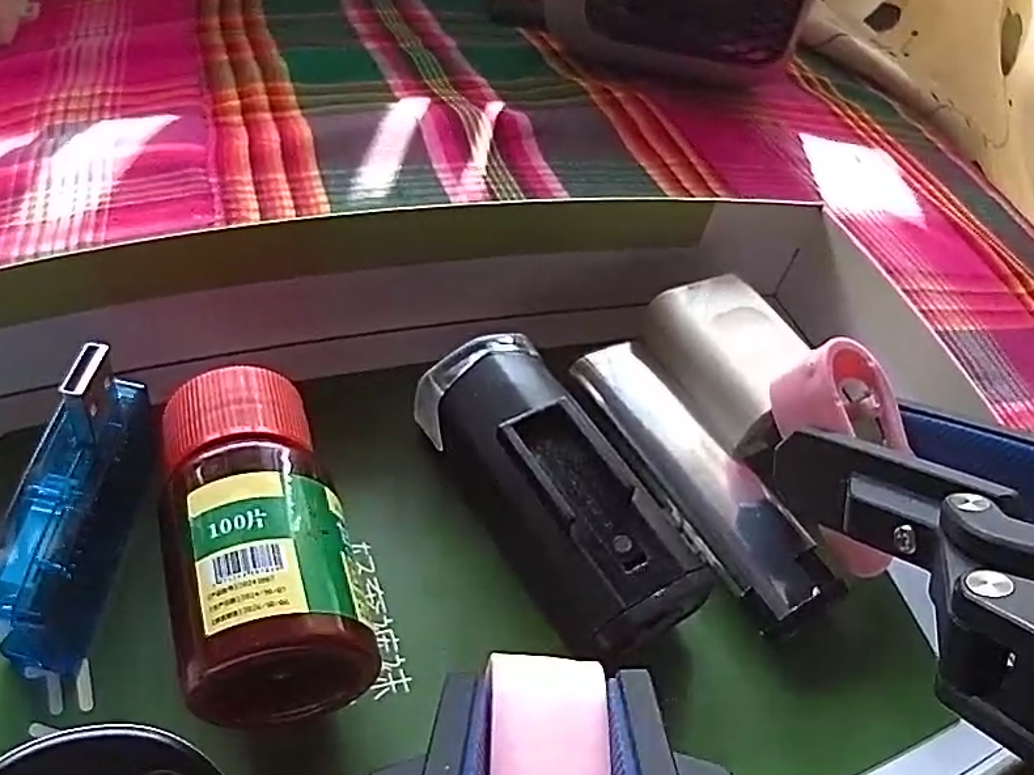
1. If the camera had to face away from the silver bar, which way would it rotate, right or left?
left
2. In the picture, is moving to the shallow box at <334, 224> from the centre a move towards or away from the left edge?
towards
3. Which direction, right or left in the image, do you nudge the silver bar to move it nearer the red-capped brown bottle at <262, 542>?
left
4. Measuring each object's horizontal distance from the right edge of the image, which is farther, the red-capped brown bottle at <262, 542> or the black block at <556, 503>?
the red-capped brown bottle
